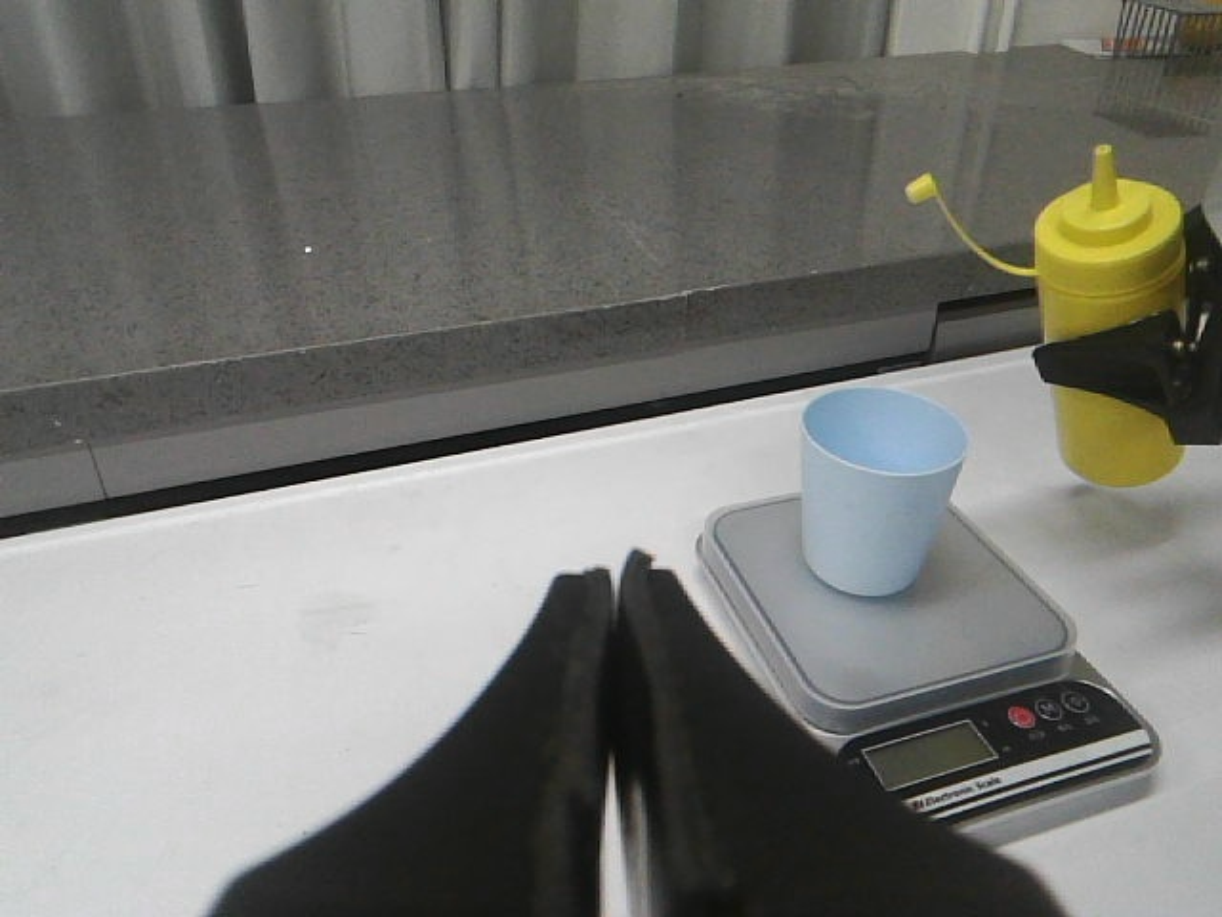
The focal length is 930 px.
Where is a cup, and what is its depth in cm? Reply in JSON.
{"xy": [884, 449], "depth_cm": 46.7}
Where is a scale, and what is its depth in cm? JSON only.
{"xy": [948, 688], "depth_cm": 41.6}
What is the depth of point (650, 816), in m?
0.08
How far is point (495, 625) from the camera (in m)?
0.49
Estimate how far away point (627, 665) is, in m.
0.11
